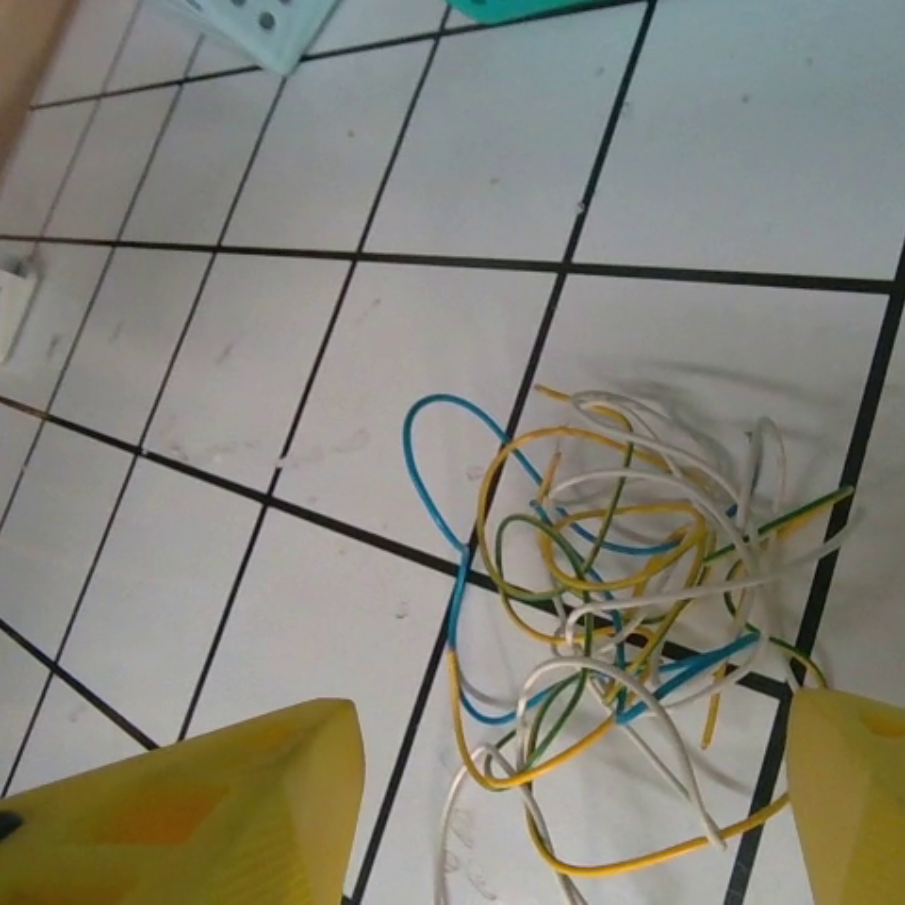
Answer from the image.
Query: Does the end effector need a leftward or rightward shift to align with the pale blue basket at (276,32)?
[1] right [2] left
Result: 2
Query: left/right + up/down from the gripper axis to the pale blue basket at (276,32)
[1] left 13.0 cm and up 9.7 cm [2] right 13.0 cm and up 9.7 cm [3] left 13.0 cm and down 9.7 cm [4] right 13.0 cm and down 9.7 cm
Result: 1
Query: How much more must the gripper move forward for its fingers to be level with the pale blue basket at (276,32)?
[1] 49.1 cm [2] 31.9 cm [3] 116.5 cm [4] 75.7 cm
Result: 2
